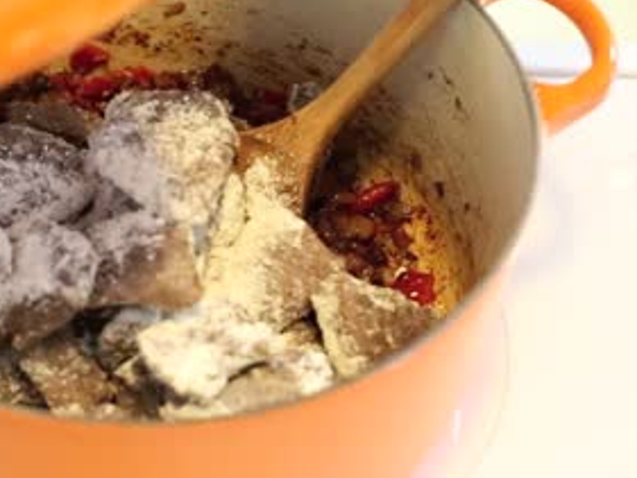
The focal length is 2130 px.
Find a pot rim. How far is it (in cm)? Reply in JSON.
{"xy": [248, 413], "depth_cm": 61.7}
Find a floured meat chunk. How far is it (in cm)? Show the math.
Location: (264, 386)
Opposite edges: (164, 417), (329, 363)
Size in the image = sqrt((329 - 164)^2 + (417 - 363)^2) = 174 px
Real size ≈ 5.6 cm
Depth = focal length * real size / size in the image = 2130 * 5.6 / 174 = 68.6 cm
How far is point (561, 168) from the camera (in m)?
0.848
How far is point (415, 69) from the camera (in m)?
0.796
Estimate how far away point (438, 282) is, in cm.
80.4
